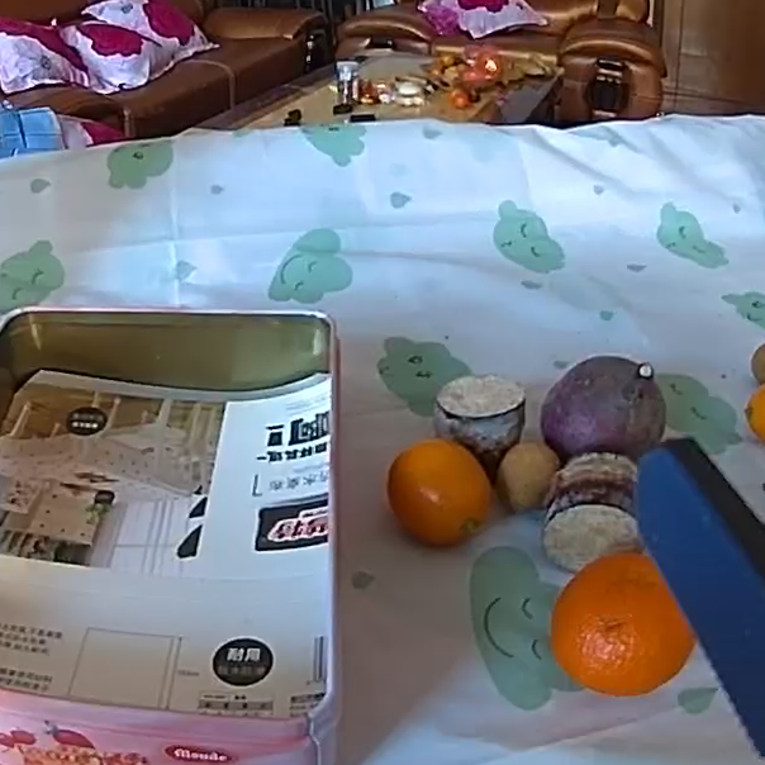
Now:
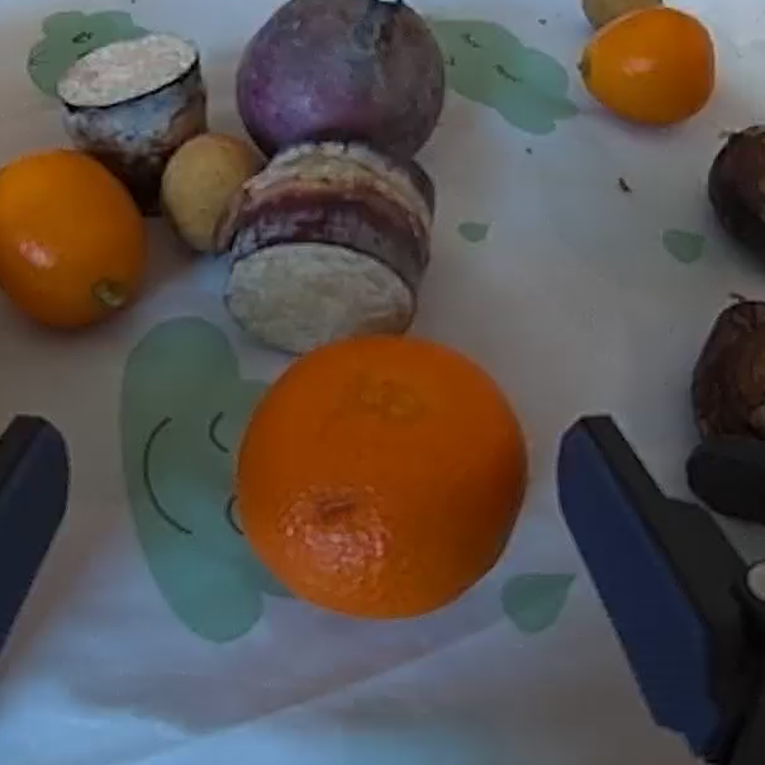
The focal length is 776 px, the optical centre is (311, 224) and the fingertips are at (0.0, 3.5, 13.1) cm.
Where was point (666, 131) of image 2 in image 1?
out of view
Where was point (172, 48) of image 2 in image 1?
[507, 387]
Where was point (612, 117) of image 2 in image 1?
[762, 444]
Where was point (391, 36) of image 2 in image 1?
[643, 394]
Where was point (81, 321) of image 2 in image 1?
[449, 540]
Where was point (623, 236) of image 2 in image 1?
[761, 517]
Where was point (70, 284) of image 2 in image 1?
[451, 518]
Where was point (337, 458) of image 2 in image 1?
[614, 602]
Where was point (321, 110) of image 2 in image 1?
[597, 434]
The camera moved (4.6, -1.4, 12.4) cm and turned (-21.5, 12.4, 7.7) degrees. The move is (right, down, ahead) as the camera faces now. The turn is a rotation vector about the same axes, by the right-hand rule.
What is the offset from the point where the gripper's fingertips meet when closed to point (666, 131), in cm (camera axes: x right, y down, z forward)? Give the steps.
Same point in image 1: out of view, so can't triangulate
Estimated depth: about 21.1 cm
Right of the camera: about 10.5 cm
Down from the camera: about -2.8 cm
Offset = (right, down, depth) - fingertips = (10.5, -2.8, 21.1) - (0.0, 3.5, 13.1) = (10.5, -6.3, 8.0) cm
Between the fingers? no
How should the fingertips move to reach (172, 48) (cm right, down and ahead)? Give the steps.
Same point in image 1: (507, 387)
Lens distortion: too large to triangulate
Estimated depth: about 18.4 cm
Right of the camera: about -3.4 cm
Down from the camera: about -4.3 cm
Offset = (right, down, depth) - fingertips = (-3.4, -4.3, 18.4) - (0.0, 3.5, 13.1) = (-3.4, -7.8, 5.3) cm
Between the fingers? no
